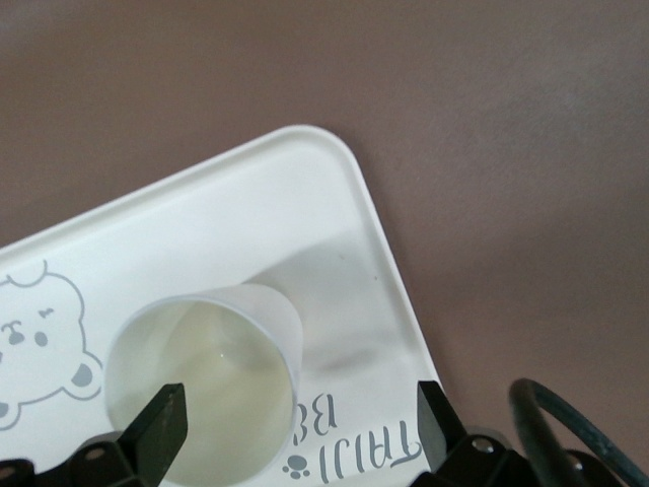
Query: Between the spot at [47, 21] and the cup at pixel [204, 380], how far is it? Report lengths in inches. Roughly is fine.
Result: Around 9 in.
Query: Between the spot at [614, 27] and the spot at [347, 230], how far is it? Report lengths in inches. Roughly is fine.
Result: Around 7 in.
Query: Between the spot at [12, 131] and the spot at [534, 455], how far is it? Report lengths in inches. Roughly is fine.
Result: Around 12 in.
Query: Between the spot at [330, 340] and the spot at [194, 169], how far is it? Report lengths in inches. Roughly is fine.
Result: Around 5 in.
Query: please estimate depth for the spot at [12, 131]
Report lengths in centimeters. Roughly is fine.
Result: Around 24 cm.
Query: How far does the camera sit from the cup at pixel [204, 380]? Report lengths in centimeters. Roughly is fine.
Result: Around 20 cm.
